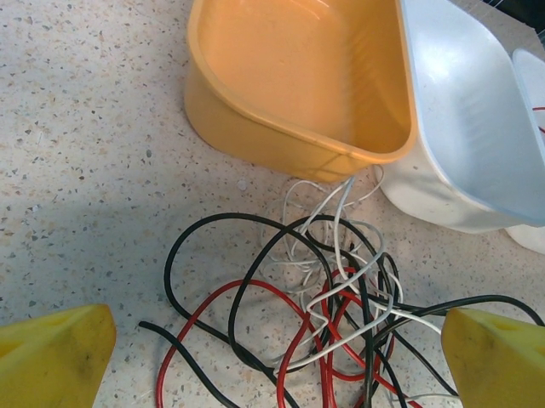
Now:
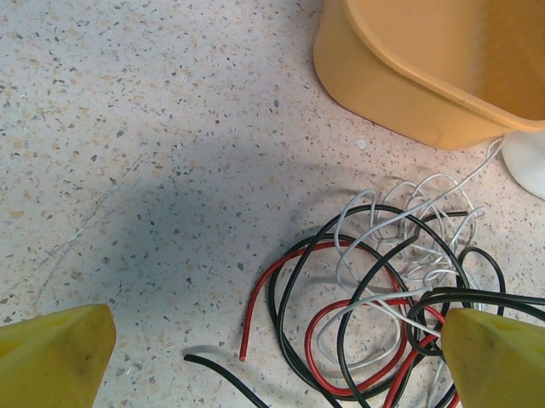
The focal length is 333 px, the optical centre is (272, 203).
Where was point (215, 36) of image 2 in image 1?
[78, 89]
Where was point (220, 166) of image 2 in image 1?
[86, 224]
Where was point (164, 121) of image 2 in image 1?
[16, 183]
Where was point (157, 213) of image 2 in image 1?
[7, 286]
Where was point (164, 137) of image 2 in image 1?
[16, 200]
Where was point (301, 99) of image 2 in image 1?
[175, 146]
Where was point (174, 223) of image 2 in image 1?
[29, 295]
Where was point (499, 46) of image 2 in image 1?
[362, 86]
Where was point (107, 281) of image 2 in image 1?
out of view
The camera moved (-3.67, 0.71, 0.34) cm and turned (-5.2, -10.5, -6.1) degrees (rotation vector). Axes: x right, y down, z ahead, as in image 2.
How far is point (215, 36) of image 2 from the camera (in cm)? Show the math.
In image 1: (78, 89)
Lens distortion: small
With the camera's turn undone = (78, 89) rotated by (5.2, 10.5, 6.1) degrees = (161, 49)
Parallax in x = 161 − 215 = -54 px
Pixels from centre = 161 − 272 = -111 px
Depth = (focal length × move right − pixels from centre × move ahead) / parallax = (333 × (-3.67) − (-111) × 0.34) / (-54) = (-1222.11 − (-37.74)) / (-54) = -1184.37 / (-54) = 21.9 cm
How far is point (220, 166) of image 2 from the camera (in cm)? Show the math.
In image 1: (86, 224)
Lens distortion: small
With the camera's turn undone = (86, 224) rotated by (5.2, 10.5, 6.1) degrees = (160, 178)
Parallax in x = 160 − 220 = -60 px
Pixels from centre = 160 − 272 = -112 px
Depth = (focal length × move right − pixels from centre × move ahead) / parallax = (333 × (-3.67) − (-112) × 0.34) / (-60) = (-1222.11 − (-38.08)) / (-60) = -1184.03 / (-60) = 19.7 cm
